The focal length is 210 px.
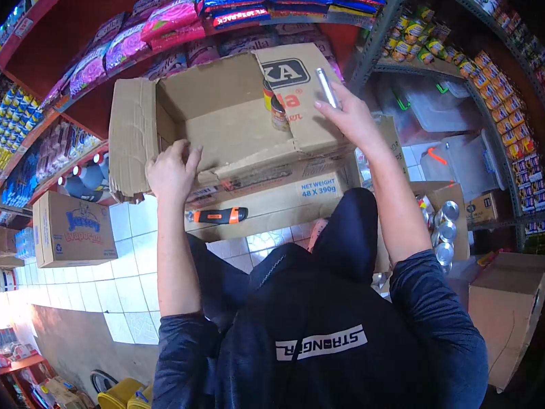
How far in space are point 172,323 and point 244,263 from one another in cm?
59.7

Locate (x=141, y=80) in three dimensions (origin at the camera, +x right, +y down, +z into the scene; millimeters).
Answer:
(-311, -299, 361)

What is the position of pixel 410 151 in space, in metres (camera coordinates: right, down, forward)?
(0.799, -0.305, 0.988)

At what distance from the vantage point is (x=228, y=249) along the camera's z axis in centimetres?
89.6

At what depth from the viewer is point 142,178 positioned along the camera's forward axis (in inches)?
12.90

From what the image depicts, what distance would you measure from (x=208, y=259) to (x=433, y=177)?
1.075m

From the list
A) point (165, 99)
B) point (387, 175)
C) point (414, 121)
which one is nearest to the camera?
point (387, 175)

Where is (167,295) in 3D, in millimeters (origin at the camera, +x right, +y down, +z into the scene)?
(-169, 148, 285)

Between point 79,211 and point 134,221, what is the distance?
1.048ft

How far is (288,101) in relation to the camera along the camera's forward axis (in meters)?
0.389

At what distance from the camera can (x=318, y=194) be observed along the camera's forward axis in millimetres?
553

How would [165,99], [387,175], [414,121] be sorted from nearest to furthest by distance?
[387,175] < [165,99] < [414,121]

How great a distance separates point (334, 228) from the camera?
0.582m

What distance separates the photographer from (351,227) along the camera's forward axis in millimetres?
523

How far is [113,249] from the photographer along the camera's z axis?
2.795 ft

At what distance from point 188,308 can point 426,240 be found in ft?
1.302

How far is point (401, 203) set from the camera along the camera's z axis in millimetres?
265

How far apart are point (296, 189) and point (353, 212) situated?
167 millimetres

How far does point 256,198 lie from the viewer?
22.22 inches

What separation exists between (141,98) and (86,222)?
0.771 meters

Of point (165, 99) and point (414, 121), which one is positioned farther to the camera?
point (414, 121)
